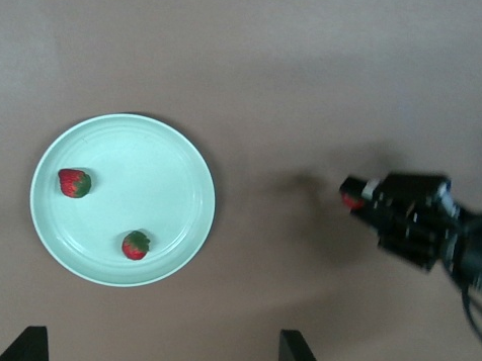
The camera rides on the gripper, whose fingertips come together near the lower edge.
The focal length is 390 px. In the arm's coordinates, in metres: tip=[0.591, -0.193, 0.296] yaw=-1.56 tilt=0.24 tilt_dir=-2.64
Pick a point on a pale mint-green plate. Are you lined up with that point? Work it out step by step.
Pale mint-green plate: at (151, 178)
Where the gripper would land: (149, 183)
Gap right in the picture: about 0.002 m
Gap up in the picture: about 0.006 m
Picture right, in the arm's axes = (cos(yaw), sin(yaw)) = (cos(-1.56), sin(-1.56)) = (0.011, -1.000)
Picture up, in the arm's axes = (-sin(yaw), cos(yaw)) = (1.000, 0.011)
Move = gap right * picture right + gap up * picture up = 0.002 * (0.011, -1.000) + 0.006 * (1.000, 0.011) = (0.006, -0.002) m
New position = tip + move = (0.591, -0.193) + (0.006, -0.002) = (0.597, -0.195) m
Length of the move = sqrt(0.006^2 + (-0.002)^2) = 0.006 m
Lined up (within 0.02 m)? 0.006 < 0.02, so yes
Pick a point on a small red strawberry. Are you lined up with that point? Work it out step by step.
Small red strawberry: at (75, 179)
Where the gripper would land: (149, 183)
Gap right in the picture: about -0.077 m
Gap up in the picture: about 0.016 m
Picture right, in the arm's axes = (cos(yaw), sin(yaw)) = (cos(-1.56), sin(-1.56)) = (0.011, -1.000)
Picture up, in the arm's axes = (-sin(yaw), cos(yaw)) = (1.000, 0.011)
Move = gap right * picture right + gap up * picture up = -0.077 * (0.011, -1.000) + 0.016 * (1.000, 0.011) = (0.015, 0.077) m
New position = tip + move = (0.591, -0.193) + (0.015, 0.077) = (0.606, -0.116) m
Length of the move = sqrt(0.015^2 + 0.077^2) = 0.078 m
Lined up (within 0.02 m)? 0.078 >= 0.02, so no
